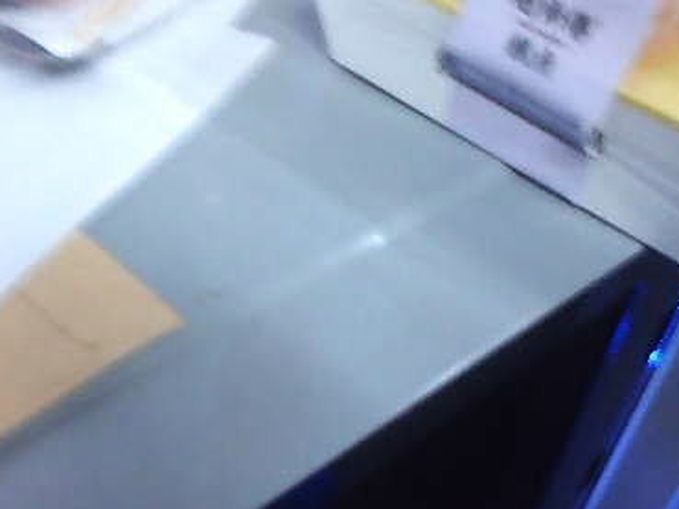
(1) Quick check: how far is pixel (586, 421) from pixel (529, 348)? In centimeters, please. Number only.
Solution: 10.9
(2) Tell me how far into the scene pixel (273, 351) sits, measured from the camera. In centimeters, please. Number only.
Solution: 15.6
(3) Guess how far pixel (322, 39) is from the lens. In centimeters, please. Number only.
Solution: 24.0
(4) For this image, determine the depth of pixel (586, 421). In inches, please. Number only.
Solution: 10.7
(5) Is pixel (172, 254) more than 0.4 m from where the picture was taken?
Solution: No.
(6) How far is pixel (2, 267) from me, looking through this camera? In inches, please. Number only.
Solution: 6.5
